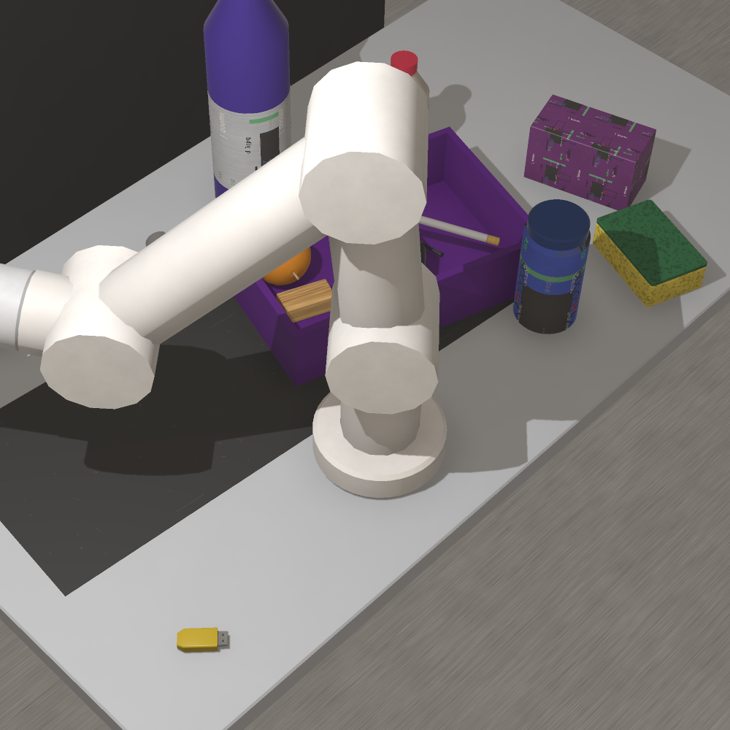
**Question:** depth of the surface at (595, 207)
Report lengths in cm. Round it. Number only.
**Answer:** 179

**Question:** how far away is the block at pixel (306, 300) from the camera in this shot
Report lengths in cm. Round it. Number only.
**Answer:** 165

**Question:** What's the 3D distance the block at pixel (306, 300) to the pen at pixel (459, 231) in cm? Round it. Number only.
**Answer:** 18

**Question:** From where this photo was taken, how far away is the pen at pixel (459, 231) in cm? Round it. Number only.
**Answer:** 168

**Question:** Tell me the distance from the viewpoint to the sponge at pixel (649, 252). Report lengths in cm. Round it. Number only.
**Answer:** 169

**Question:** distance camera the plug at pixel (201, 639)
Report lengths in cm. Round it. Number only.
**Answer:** 140

